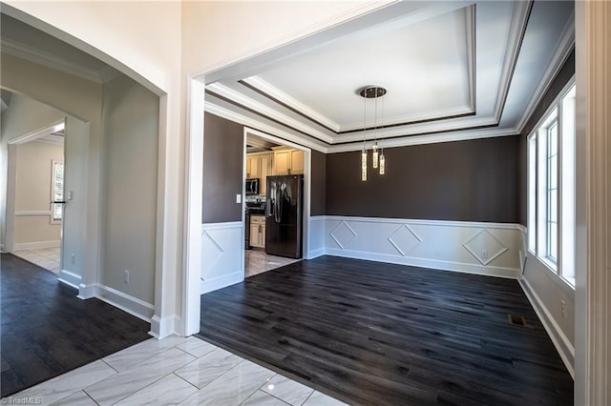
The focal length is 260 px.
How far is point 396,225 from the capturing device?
17.2 ft

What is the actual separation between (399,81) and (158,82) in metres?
2.63

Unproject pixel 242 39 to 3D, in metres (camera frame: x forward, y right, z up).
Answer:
(1.99, -0.48, 1.25)

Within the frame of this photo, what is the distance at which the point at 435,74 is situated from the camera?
118 inches

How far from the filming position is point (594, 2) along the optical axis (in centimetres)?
96

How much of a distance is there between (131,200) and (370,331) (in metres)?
2.77

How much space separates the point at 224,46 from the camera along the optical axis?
2098 millimetres

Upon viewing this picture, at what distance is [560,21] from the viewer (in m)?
1.72

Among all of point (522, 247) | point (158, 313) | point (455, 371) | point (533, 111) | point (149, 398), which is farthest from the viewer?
point (522, 247)

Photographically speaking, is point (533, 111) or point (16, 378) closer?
point (16, 378)

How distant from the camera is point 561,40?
1925mm

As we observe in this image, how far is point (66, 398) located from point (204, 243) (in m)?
2.11

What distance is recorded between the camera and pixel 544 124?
2.95 meters

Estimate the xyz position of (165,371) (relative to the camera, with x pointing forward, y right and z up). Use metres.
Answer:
(1.83, -0.98, -1.18)

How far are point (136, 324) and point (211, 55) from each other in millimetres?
2546

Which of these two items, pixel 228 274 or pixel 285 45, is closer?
pixel 285 45

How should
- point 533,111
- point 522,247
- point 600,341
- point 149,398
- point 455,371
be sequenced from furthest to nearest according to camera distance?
point 522,247, point 533,111, point 455,371, point 149,398, point 600,341

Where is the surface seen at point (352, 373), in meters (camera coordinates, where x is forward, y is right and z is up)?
(1.83, 0.33, -1.20)

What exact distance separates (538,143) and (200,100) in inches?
154

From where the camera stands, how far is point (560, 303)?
2.21m

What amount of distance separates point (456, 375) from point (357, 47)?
2835 millimetres

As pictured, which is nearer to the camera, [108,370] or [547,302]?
[108,370]

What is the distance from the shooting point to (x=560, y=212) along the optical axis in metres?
2.29
